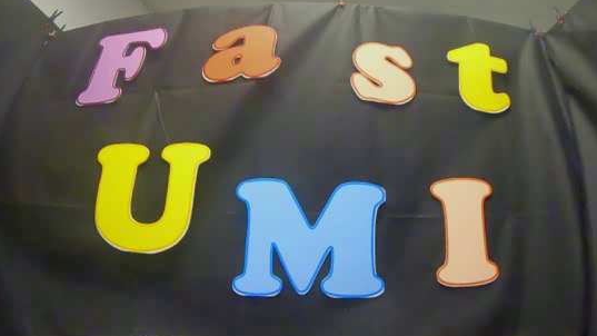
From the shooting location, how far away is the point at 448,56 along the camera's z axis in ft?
3.156

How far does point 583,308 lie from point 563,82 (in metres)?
0.707

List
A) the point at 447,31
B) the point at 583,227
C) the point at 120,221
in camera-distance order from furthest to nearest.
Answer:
the point at 447,31 > the point at 120,221 > the point at 583,227

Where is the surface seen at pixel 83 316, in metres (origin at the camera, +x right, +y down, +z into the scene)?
(-0.564, 0.395, 0.737)

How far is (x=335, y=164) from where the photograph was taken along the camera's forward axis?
0.866 meters

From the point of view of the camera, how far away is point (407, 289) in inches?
29.38

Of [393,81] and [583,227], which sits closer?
[583,227]

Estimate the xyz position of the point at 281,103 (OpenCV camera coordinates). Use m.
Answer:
(-0.046, -0.196, 0.942)

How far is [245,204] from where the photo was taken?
84.7cm

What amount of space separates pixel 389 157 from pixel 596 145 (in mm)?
529

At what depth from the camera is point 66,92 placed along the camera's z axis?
3.324 ft

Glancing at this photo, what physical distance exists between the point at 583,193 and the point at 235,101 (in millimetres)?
926

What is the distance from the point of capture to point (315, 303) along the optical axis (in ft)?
2.478

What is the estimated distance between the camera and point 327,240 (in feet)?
2.630

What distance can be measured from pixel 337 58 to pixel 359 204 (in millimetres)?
481

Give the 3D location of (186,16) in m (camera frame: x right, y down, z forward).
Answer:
(-0.397, -0.614, 1.124)

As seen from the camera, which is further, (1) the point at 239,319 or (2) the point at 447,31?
(2) the point at 447,31

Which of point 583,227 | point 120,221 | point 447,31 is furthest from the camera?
point 447,31

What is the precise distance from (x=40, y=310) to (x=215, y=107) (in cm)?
79.9

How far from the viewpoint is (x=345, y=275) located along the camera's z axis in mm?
770

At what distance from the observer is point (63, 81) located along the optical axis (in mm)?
1033

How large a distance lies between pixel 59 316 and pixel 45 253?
0.197 metres
